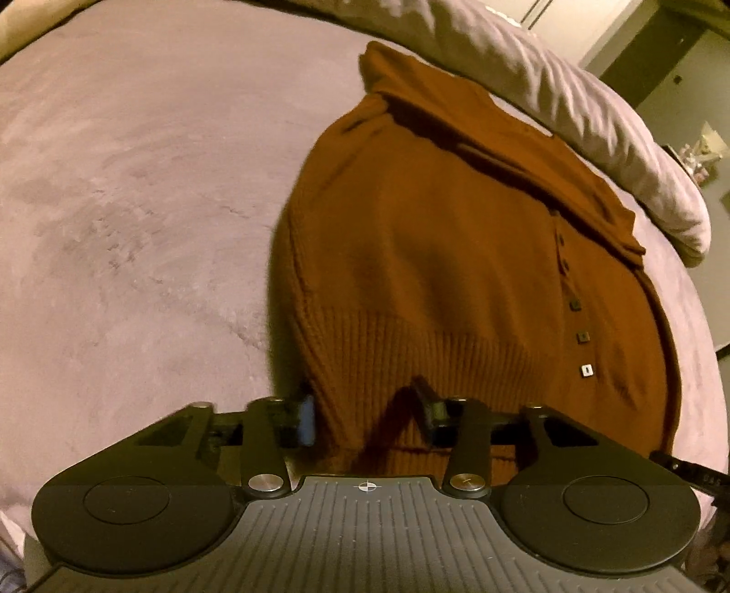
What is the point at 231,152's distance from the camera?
7.70 inches

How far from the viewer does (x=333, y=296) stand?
0.17m

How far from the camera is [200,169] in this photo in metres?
0.18

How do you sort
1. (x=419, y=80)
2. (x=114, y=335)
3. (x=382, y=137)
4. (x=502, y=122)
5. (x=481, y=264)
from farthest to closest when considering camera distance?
(x=502, y=122) → (x=419, y=80) → (x=382, y=137) → (x=481, y=264) → (x=114, y=335)

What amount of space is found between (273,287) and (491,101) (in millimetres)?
449

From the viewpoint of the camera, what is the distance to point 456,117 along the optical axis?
1.084 ft

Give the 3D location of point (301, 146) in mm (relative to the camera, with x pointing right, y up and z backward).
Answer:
(-46, 110, -224)

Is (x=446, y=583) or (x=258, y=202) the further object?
(x=258, y=202)

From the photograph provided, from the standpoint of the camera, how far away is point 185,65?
0.753 ft

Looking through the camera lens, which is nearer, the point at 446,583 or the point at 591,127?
the point at 446,583

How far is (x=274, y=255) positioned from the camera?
175mm

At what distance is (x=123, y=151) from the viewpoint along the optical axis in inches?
6.38

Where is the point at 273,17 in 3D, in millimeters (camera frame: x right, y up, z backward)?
(-137, 419, -360)

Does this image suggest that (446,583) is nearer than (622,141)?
Yes

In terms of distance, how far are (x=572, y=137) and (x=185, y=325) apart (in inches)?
27.24

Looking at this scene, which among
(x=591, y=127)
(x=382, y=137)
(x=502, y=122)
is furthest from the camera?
(x=591, y=127)

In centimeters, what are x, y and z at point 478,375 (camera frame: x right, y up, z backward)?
(6.3, -4.2, -18.1)

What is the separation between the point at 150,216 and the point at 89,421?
109 millimetres

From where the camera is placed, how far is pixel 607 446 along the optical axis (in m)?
0.06

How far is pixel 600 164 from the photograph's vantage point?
547 mm

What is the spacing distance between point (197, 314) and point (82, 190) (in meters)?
0.11

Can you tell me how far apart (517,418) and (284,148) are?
0.21 m

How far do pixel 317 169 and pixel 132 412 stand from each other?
0.535 ft
